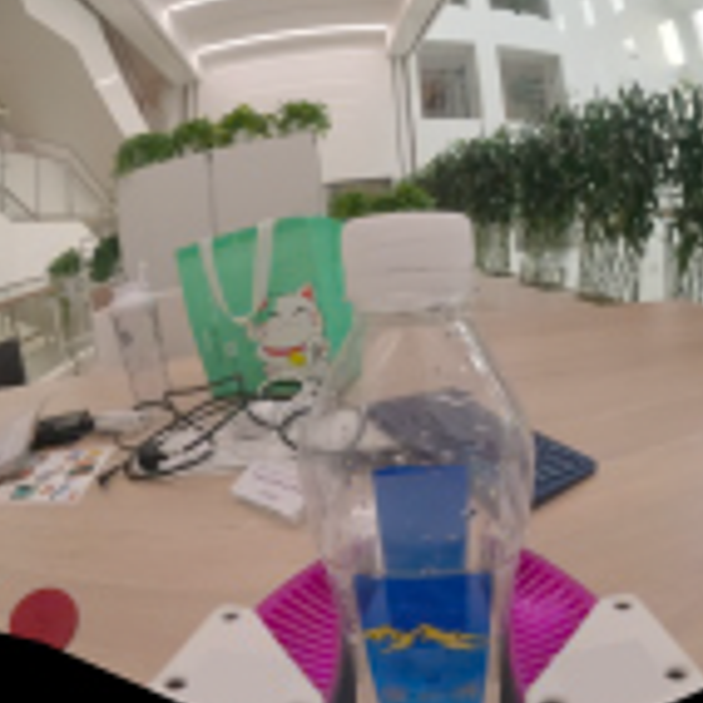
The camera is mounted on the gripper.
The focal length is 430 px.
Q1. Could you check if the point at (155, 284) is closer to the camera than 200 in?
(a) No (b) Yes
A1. (b)

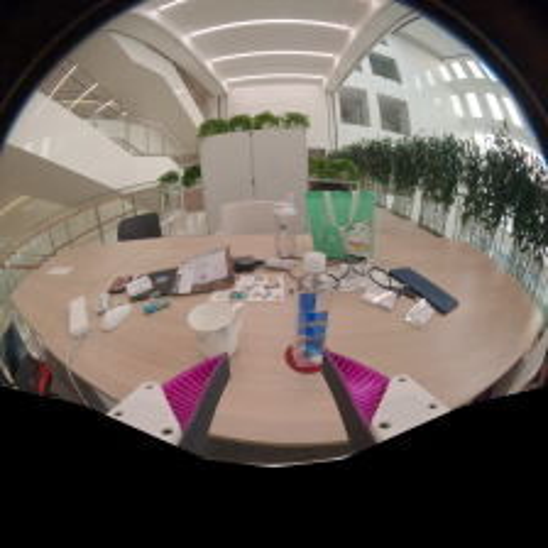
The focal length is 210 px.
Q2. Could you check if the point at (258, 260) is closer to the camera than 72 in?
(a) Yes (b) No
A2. (a)

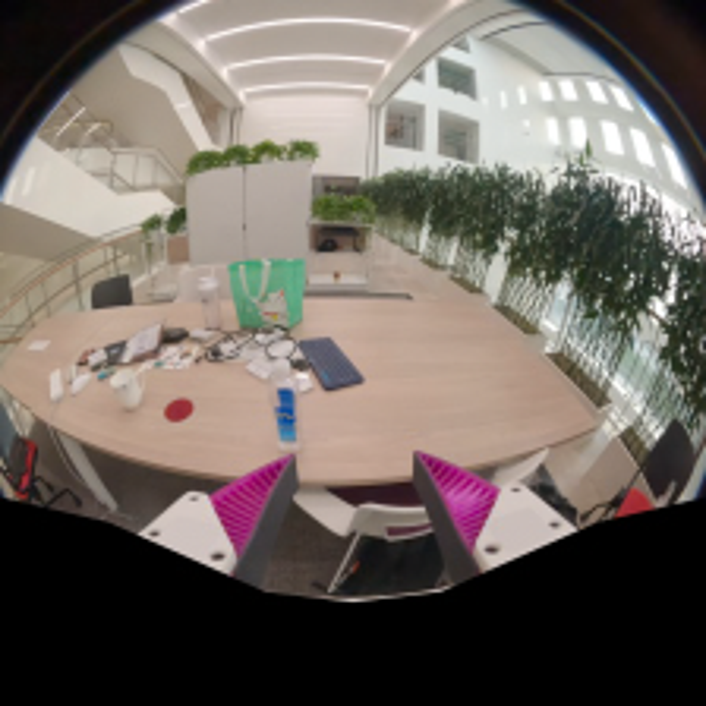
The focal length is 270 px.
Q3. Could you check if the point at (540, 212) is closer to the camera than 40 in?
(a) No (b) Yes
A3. (a)

